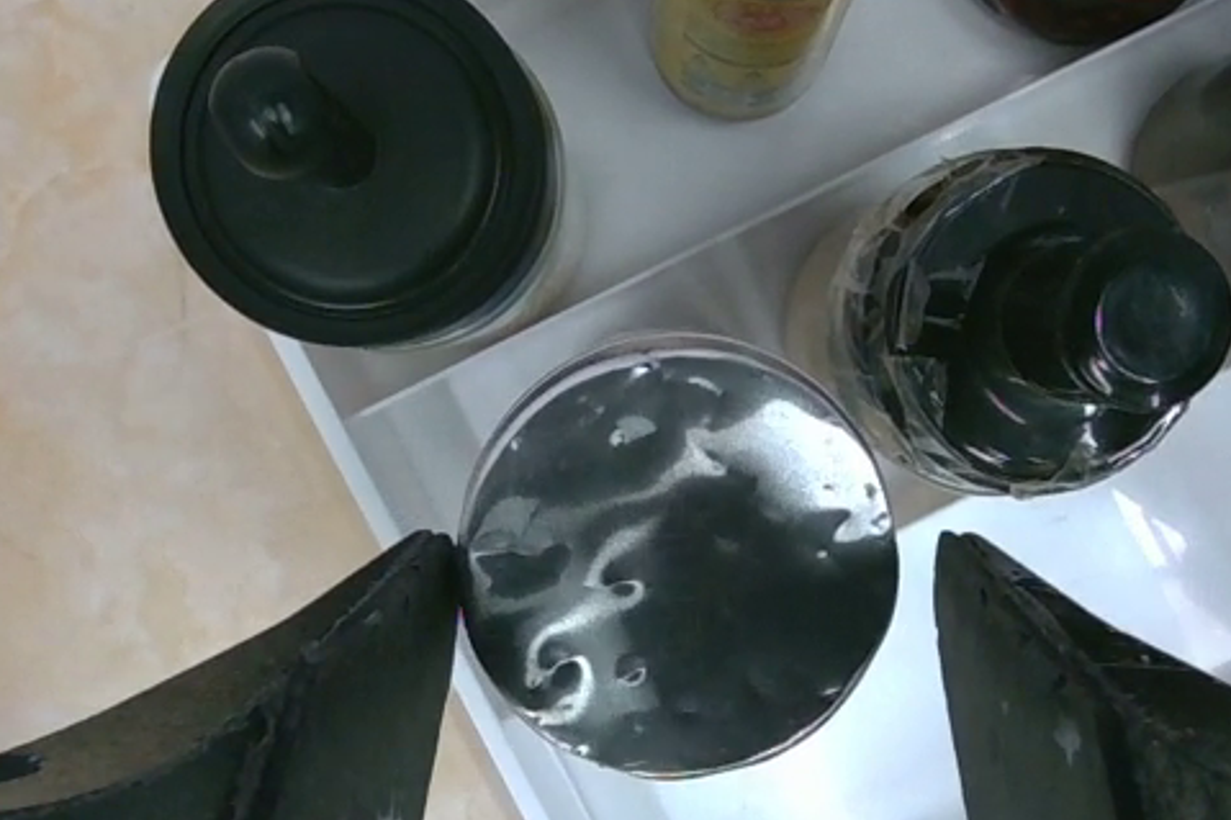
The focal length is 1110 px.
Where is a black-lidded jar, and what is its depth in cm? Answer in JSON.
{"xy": [353, 142], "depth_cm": 15.9}
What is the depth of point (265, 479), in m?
0.292
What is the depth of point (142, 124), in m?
0.283
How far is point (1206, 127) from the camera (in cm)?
24.5
